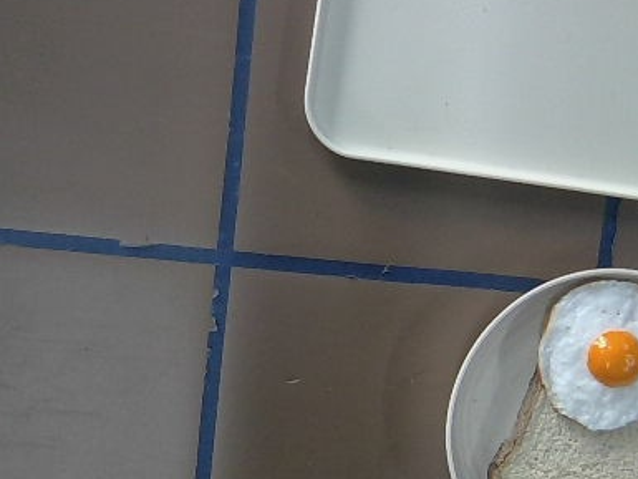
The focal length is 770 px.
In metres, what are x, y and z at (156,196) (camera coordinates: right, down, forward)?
(-0.099, -0.026, 0.465)

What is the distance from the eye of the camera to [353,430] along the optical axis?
0.482 m

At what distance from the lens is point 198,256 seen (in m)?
0.469

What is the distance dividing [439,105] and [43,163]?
242 millimetres

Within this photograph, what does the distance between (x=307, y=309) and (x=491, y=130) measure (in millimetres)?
158

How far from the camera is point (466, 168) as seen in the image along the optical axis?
480 mm

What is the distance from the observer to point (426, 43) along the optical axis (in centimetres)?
47.9

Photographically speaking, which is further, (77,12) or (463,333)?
(463,333)

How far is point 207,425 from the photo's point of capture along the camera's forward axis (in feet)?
1.550

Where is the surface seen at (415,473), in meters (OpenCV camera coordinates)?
(0.062, 0.150, 0.487)

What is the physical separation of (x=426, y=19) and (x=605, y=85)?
0.119m

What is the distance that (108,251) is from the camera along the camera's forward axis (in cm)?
46.3

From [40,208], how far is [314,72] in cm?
18.3

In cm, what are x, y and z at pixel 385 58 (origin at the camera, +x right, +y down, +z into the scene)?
(4.0, -10.9, 47.6)

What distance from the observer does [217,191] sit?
46.9 centimetres

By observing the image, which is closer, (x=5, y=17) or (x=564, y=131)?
(x=5, y=17)

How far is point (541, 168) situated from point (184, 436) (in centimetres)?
27.8

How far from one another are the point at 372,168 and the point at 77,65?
187 mm

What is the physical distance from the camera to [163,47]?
46.3 cm

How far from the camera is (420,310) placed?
1.590ft
